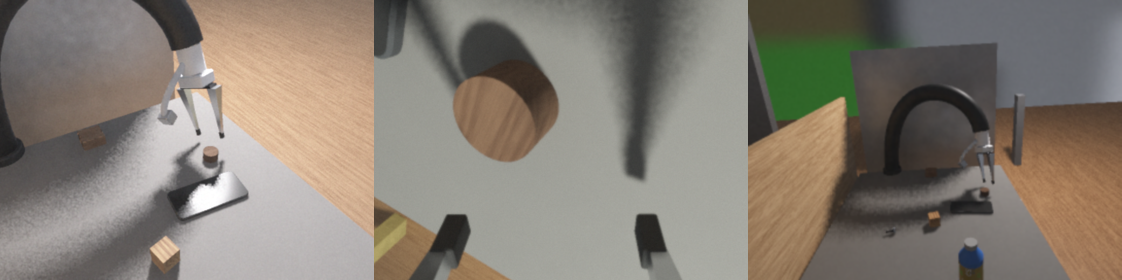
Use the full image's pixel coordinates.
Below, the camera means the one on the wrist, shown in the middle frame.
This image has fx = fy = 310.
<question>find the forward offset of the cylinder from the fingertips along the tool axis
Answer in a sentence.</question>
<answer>In the gripper's forward direction, the gap from the tips to the cylinder measures 1.5 cm.</answer>
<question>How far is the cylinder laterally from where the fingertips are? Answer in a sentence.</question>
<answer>For the fingers to line up with the cylinder, the hand should shift 1.5 cm to the left.</answer>
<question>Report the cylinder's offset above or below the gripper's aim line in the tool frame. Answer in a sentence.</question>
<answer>Relative to where the jaws point in the wrist view, the cylinder is 3.9 cm up.</answer>
